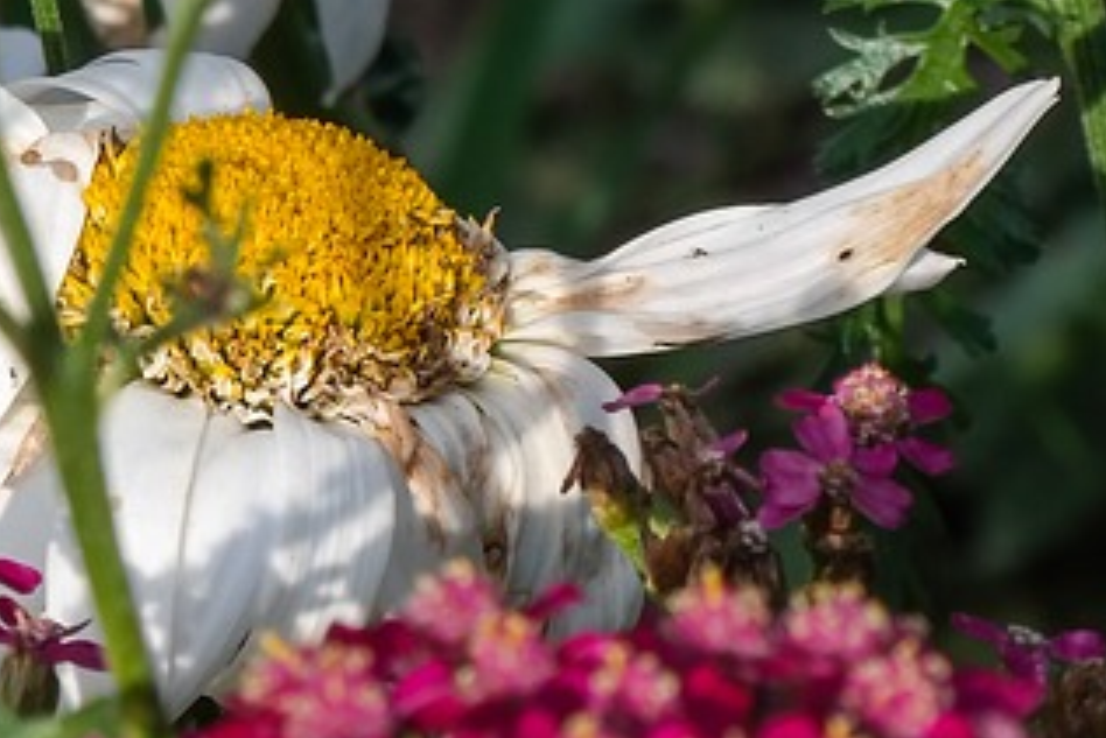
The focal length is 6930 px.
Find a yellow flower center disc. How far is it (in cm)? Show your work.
Position in the image: (288, 267)
Edges: (82, 222), (502, 320)
Size in pixels = √((502 − 82)² + (320 − 222)²) = 431 px
Real size ≈ 2.8 cm
Depth = focal length × real size / size in pixels = 6930 × 2.8 / 431 = 45.0 cm
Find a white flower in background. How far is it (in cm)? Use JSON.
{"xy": [236, 351], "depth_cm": 45.9}
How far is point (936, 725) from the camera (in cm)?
37.4
